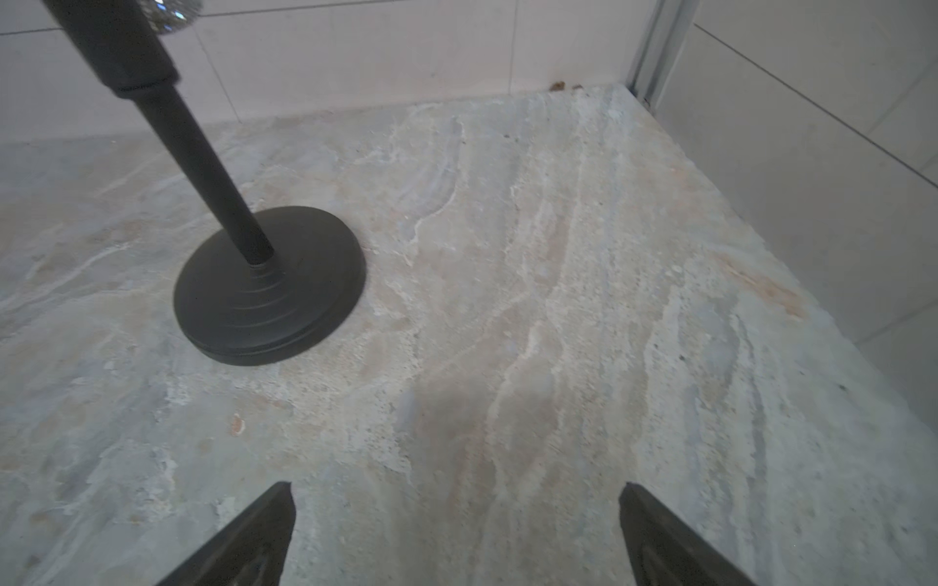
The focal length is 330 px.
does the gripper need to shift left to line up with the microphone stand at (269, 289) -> yep
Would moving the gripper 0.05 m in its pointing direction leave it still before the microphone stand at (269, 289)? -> yep
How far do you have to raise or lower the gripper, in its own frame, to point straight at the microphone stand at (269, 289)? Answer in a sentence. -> Offset is 0.008 m up.
